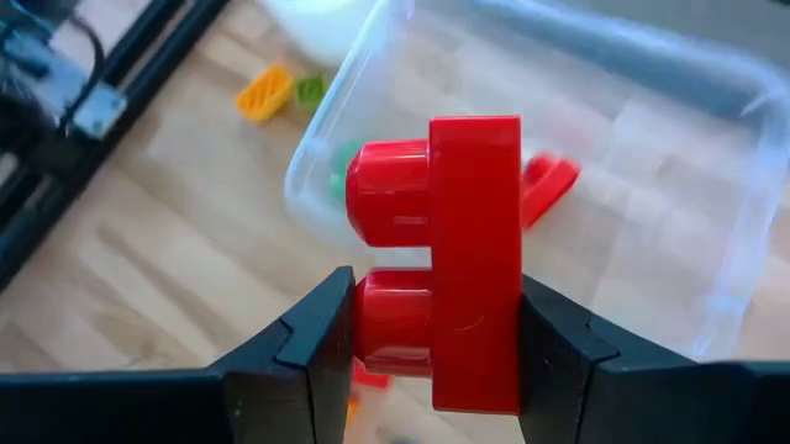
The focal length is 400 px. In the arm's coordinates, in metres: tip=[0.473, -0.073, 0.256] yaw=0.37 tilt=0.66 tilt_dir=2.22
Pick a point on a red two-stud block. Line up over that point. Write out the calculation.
Red two-stud block: pixel (446, 257)
Where the gripper would land: (432, 290)
Gap right in the image ≈ 0.006 m
Gap up in the image ≈ 0.004 m
Image right, in the arm's axes = (cos(yaw), sin(yaw)) = (cos(0.37), sin(0.37)) = (0.932, 0.362)
Image up, in the arm's axes = (-sin(yaw), cos(yaw)) = (-0.362, 0.932)
Move = gap right × image right + gap up × image up = 0.006 × (0.932, 0.362) + 0.004 × (-0.362, 0.932) = (0.004, 0.006) m
Goal = tip + move = (0.473, -0.073) + (0.004, 0.006) = (0.477, -0.067) m
Length of the move = √(0.004² + 0.006²) = 0.007 m
Already lined up (within 0.02 m)? 0.007 < 0.02, so yes
